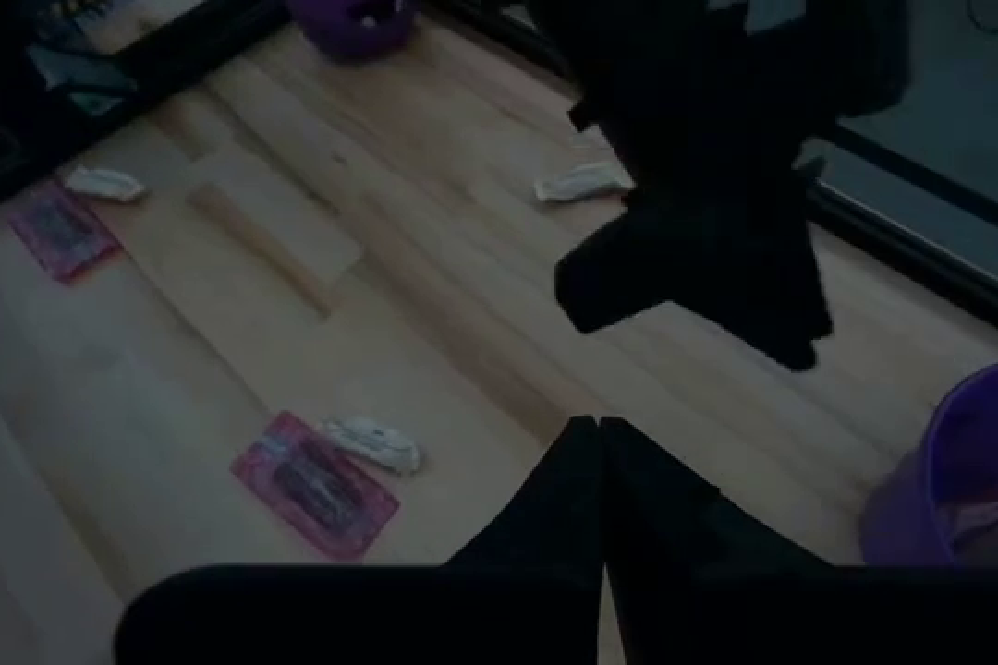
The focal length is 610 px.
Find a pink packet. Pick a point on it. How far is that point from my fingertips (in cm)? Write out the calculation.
Where the fingertips would meet: pixel (602, 440), depth ~ 10.9 cm
Pink packet: pixel (304, 477), depth ~ 39.8 cm
Ahead = object depth - fingertip depth = 39.8 - 10.9 = 28.9 cm
Right of the fingertips ~ -17.0 cm
Down from the fingertips ~ 7.4 cm
Total distance = sqrt(ahead**2 + right**2 + down**2) = sqrt(28.9**2 + (-17.0)**2 + 7.4**2) = 34.3 cm
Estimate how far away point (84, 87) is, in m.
0.56
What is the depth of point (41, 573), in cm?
38.3
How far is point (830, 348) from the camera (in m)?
0.42
